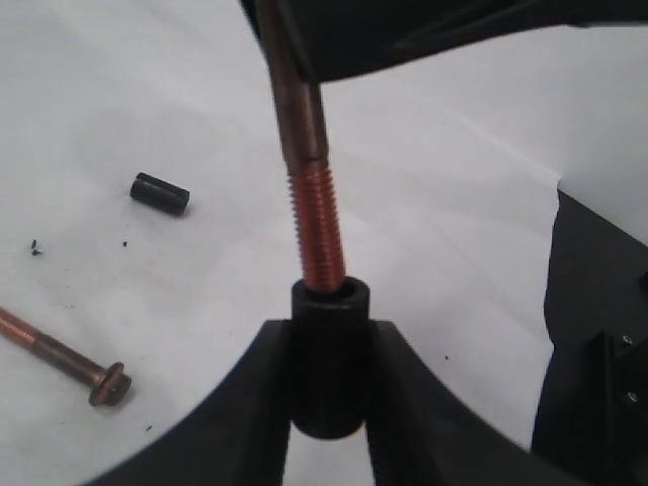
1. Less than 68 centimeters from the camera: is that where the loose sleeve at (160, 193) is? (yes/no)
yes
2. Is the short black sleeve at (330, 378) nearer to the camera than pixel (392, 297), or the other way round? Reply in plain English.
The short black sleeve at (330, 378) is nearer the lens.
3. Hey, which is nearer the camera, pixel (595, 411) or pixel (231, 24)? Reply in plain English.
It looks like pixel (595, 411) is nearer.
4. is pixel (63, 227) further away than 20 centimeters from cam
(yes/no)
yes
